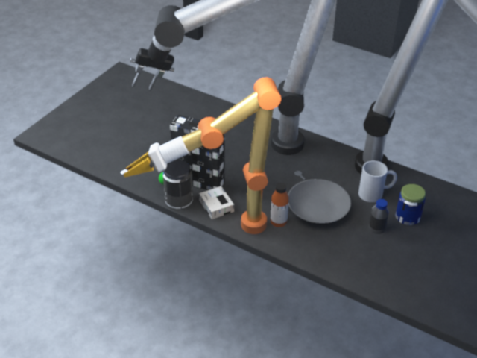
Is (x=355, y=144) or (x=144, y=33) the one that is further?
(x=144, y=33)

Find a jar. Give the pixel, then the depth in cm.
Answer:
(411,204), 197.9 cm

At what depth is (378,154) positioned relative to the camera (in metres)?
2.152

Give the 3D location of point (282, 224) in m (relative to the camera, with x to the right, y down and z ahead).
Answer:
(0.127, 0.131, 2.025)

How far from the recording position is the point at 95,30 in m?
4.244

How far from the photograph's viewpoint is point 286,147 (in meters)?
2.245

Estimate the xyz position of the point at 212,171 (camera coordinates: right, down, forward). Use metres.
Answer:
(-0.076, -0.023, 2.080)

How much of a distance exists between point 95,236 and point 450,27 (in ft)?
8.465

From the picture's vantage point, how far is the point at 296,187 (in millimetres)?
2105

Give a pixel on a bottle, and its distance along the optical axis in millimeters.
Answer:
(378, 217), 1966 millimeters

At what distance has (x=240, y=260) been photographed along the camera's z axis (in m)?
2.891

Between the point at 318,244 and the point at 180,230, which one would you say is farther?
the point at 180,230

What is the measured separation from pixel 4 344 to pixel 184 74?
1.851m

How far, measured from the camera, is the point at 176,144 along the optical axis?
5.814 ft

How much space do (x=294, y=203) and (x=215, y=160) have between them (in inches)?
10.32

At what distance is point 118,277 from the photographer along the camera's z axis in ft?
9.257

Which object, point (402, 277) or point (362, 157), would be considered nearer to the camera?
point (402, 277)

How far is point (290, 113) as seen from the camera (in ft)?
7.103

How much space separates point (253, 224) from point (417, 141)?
1.741 m
